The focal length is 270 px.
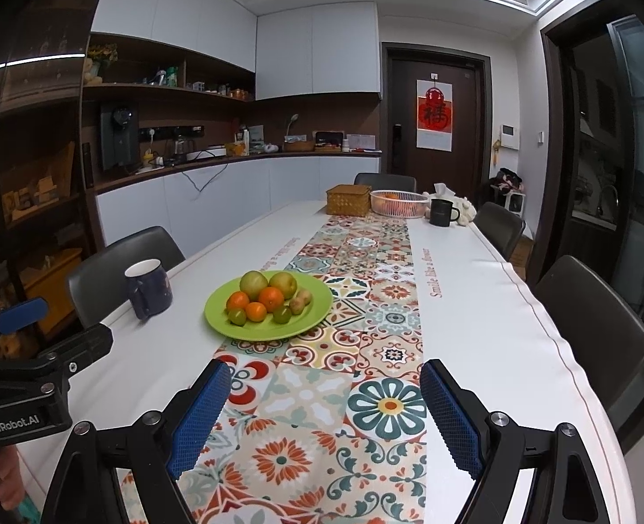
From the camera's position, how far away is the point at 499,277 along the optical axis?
569 millimetres

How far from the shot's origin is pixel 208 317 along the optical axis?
1.332ft

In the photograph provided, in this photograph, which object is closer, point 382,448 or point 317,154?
point 382,448

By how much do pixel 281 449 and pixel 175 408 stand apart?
8.08 inches

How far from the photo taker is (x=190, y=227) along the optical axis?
1.34 metres

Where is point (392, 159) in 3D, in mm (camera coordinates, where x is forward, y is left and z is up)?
(2340, -640, 955)

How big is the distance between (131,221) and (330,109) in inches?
73.19

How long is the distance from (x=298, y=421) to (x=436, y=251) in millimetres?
615

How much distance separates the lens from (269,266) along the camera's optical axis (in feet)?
2.08

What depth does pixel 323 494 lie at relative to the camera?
0.18 meters

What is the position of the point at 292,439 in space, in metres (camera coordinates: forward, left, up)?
(0.236, 0.031, -0.179)

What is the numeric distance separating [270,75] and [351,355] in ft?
7.58

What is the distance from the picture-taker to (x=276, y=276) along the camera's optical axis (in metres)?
0.47

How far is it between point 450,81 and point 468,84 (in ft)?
0.56

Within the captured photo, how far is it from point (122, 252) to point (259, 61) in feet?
6.91

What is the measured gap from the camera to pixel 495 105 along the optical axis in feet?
5.68

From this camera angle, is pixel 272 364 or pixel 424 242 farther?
pixel 424 242

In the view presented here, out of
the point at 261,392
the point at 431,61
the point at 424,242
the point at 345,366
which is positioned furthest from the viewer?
the point at 431,61

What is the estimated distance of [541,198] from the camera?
1.47 metres

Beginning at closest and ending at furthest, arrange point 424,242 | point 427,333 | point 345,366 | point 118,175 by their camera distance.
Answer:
1. point 345,366
2. point 427,333
3. point 424,242
4. point 118,175

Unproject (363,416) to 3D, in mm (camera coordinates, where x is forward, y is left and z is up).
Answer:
(262, -45, -167)

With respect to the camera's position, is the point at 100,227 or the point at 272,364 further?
the point at 100,227

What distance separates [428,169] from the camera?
229.3cm
